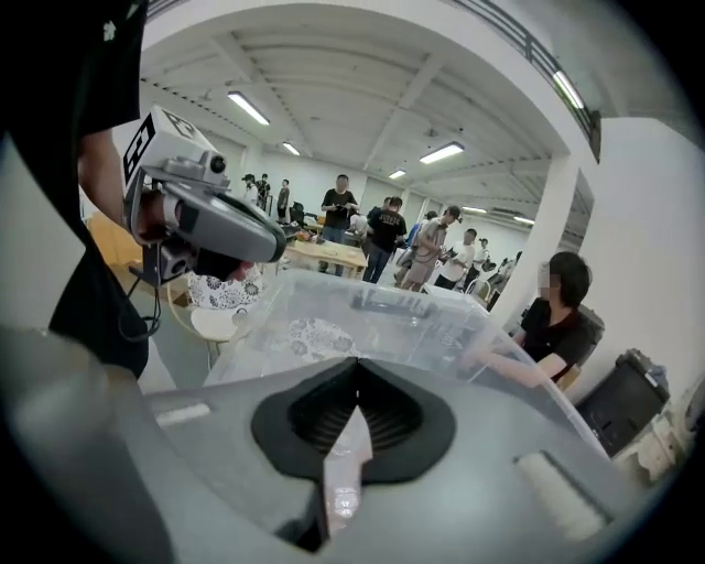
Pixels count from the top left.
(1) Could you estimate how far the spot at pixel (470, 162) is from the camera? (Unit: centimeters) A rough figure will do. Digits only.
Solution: 245
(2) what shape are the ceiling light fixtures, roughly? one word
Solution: Rectangular
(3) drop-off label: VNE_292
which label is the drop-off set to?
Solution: VNE_292
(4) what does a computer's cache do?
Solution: It keeps frequently used data in fast storage so it can be accessed more quickly.
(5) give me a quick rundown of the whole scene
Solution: A fisheye view inside a large white room, with a gripper in the foreground and a clear plastic container just beyond it. Someone at the left holds a grey handheld device, and another person is seated at the right. More people are standing around tables in the background.
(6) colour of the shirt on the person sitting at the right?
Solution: Black
